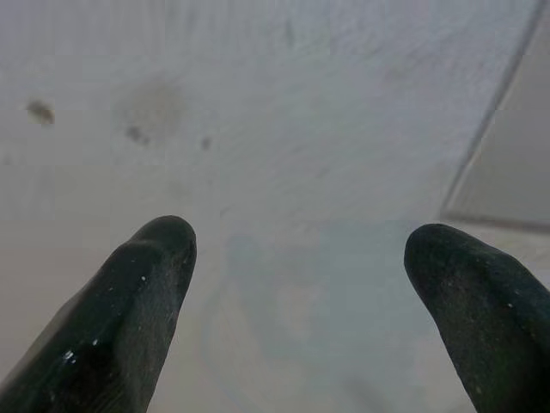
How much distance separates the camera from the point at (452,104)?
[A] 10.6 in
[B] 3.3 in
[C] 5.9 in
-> C
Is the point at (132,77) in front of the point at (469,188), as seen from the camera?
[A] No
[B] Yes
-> B
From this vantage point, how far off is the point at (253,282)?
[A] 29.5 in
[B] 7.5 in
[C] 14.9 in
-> B
